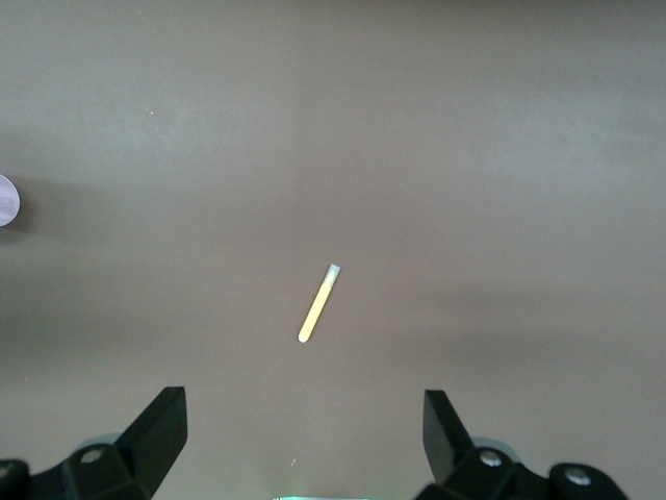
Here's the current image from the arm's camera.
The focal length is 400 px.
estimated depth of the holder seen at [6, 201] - 0.575 m
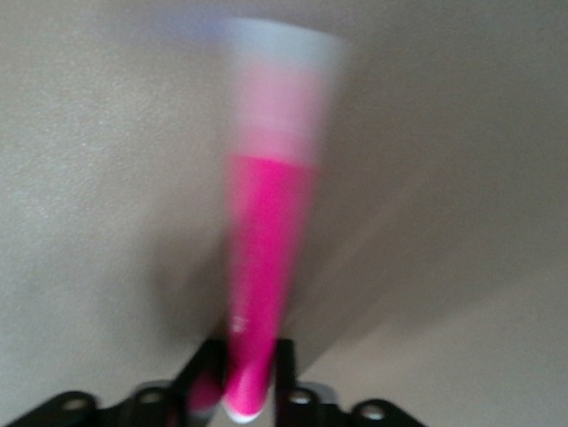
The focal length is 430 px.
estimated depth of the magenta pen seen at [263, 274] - 0.141 m
